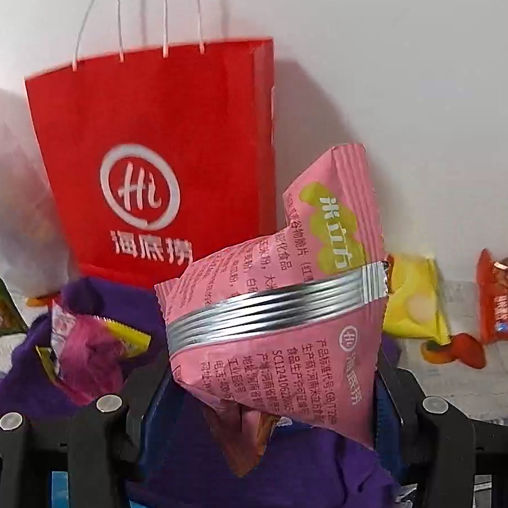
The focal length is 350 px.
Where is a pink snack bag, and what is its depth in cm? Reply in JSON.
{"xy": [273, 323], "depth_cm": 7.5}
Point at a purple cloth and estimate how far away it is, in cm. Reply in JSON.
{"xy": [320, 491], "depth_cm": 21.1}
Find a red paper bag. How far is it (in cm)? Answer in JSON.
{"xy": [157, 142], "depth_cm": 25.9}
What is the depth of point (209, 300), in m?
0.082
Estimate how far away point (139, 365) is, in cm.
31.0
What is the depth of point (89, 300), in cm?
35.5
